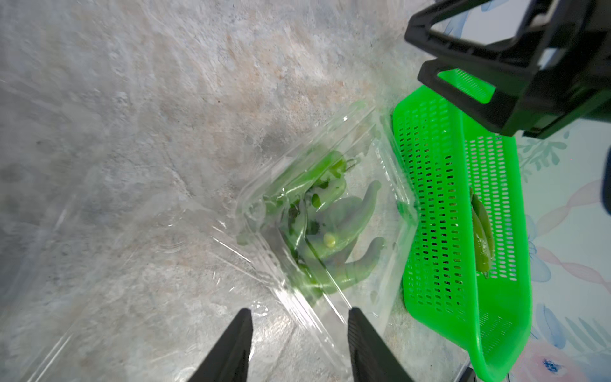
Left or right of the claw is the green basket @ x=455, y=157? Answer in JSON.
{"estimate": "right"}
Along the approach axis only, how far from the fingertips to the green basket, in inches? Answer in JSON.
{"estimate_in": 7}
